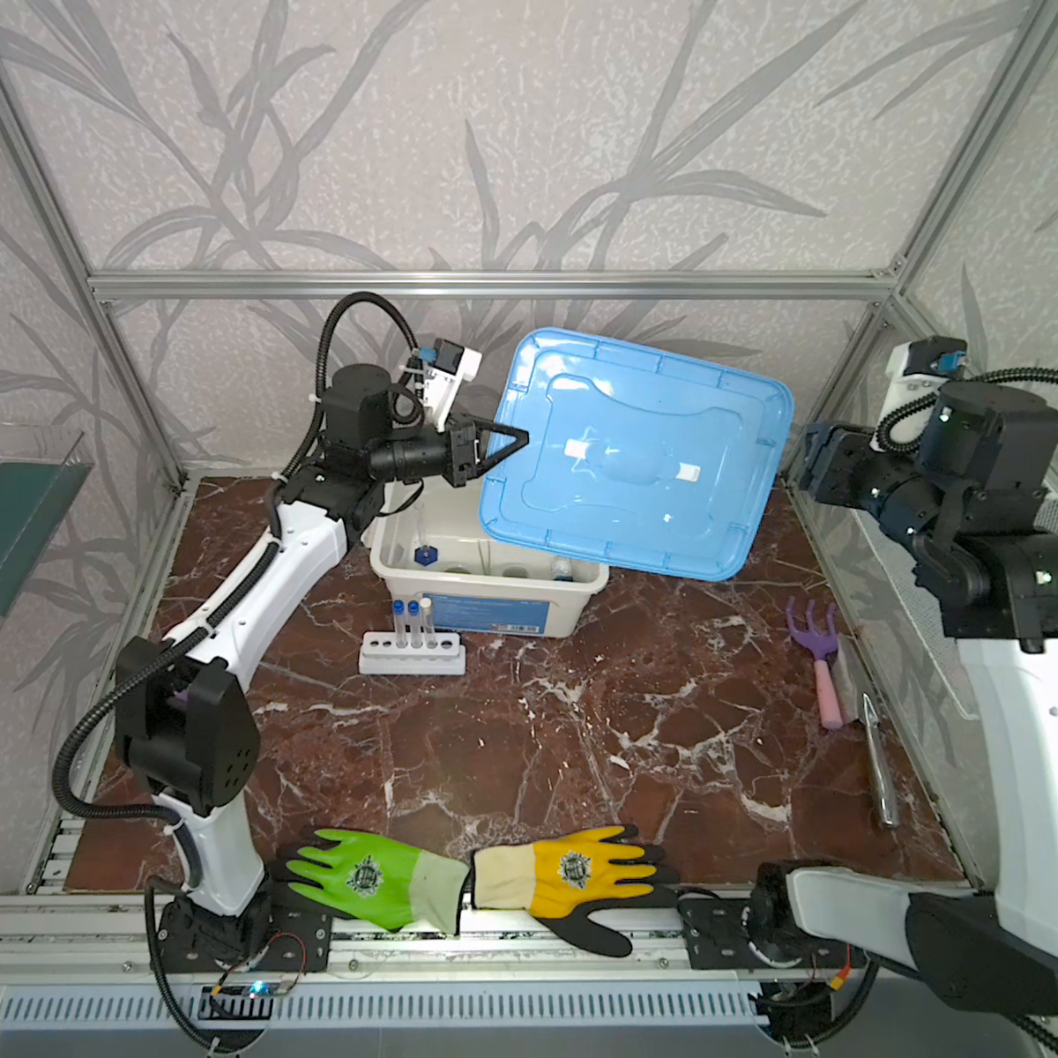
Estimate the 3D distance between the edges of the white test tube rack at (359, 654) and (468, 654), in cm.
16.3
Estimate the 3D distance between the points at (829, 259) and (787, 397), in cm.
37.7
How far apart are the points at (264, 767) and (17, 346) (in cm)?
65.0
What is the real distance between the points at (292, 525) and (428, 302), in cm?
58.0
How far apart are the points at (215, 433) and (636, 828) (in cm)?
96.6
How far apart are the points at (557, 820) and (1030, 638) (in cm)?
59.7
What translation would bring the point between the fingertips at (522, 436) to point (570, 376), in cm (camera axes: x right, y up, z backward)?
5.2, 6.5, 1.5
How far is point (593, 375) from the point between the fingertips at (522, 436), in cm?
10.3
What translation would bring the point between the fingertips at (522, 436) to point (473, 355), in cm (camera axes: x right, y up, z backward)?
-5.7, 7.6, 5.9
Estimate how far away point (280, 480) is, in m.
0.645
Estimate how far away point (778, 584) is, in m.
1.086
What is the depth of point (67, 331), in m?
0.959
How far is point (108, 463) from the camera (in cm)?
107.7
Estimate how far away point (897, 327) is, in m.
0.965
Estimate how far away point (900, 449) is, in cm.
53.1
